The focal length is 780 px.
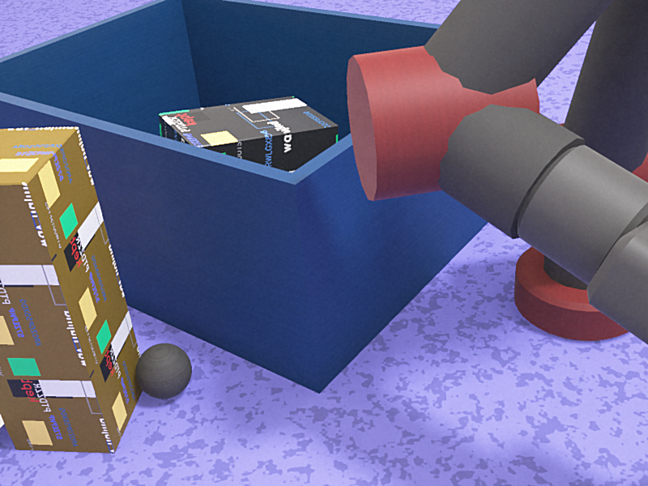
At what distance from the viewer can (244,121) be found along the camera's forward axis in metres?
0.617

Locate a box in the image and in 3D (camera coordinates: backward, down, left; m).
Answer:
(60,301), at (-0.455, 0.034, 0.154)

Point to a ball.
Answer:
[164,371]

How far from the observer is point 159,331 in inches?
24.90

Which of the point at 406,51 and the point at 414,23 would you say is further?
the point at 414,23

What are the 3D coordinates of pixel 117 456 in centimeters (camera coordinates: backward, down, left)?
(-52.2, 14.3, 13.9)

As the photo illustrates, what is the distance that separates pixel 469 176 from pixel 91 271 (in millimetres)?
251

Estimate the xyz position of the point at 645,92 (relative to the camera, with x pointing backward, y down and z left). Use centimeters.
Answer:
(-45.7, -8.8, -18.8)

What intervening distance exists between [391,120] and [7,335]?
10.81 inches

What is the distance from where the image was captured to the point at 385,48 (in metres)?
0.732

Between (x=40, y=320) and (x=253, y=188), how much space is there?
0.151 metres

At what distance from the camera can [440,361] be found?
575 millimetres

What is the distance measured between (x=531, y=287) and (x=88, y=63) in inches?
19.40

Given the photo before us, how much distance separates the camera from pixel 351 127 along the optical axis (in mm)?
434

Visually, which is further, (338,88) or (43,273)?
(338,88)

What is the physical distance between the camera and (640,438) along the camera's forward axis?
498mm

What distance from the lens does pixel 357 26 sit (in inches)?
29.09

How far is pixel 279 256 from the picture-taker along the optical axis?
0.507m

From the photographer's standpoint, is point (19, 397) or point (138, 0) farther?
point (138, 0)
